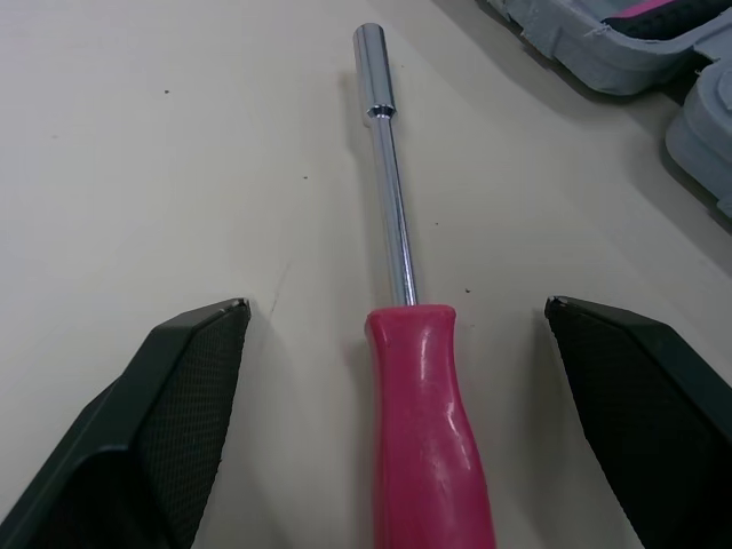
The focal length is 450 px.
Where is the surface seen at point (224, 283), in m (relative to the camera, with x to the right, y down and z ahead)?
(-0.032, 0.001, 0.105)

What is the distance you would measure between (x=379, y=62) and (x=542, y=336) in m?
0.084

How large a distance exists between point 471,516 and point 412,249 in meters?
0.060

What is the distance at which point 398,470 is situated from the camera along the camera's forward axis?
77 mm

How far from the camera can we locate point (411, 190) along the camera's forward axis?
0.391 ft

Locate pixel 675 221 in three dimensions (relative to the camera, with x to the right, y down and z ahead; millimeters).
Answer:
(84, -16, 120)

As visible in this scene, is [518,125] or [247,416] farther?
[518,125]

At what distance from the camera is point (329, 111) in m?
0.130

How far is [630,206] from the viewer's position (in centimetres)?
12.1

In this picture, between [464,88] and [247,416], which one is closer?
[247,416]

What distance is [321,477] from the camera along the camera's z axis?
87 millimetres

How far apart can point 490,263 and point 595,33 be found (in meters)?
0.069

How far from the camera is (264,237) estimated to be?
0.110 meters

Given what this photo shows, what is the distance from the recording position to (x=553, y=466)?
9.0 centimetres

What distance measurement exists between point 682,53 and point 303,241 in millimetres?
111

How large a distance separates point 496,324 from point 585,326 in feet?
0.072

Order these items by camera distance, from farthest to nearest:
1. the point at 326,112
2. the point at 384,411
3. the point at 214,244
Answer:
the point at 326,112
the point at 214,244
the point at 384,411

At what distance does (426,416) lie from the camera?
0.079 meters

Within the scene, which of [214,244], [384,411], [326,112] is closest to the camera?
[384,411]

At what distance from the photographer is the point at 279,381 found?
0.314ft

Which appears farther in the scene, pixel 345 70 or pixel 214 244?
pixel 345 70

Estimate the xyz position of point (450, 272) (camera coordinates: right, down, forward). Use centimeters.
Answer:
(2.1, -0.1, 10.9)

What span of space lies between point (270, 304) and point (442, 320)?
0.040 metres
